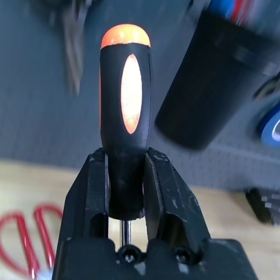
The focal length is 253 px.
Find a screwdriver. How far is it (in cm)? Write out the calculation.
Pixel: (125, 105)
Endpoints: (100, 134), (148, 134)
Apparent span = 148 - 100 = 48 px
Actual span ≈ 2.1 cm
Depth = focal length · actual span / apparent span = 253 · 2.1 / 48 = 11.1 cm
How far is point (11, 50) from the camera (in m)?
0.261
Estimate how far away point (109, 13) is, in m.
0.246
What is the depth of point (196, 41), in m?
0.206
